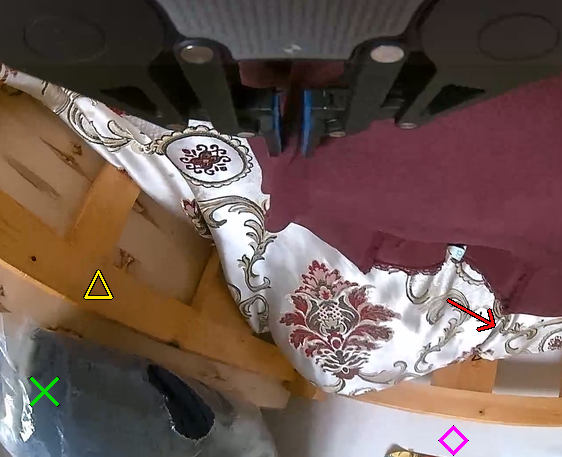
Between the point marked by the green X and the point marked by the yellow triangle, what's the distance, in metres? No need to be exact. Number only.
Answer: 0.14
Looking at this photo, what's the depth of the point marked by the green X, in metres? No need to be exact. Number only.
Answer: 0.17
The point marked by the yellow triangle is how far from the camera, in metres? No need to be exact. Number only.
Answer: 0.29
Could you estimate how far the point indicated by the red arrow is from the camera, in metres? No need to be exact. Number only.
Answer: 0.35
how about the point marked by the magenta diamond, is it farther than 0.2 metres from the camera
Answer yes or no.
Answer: yes
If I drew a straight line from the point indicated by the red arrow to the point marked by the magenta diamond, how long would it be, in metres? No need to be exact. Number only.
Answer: 0.31
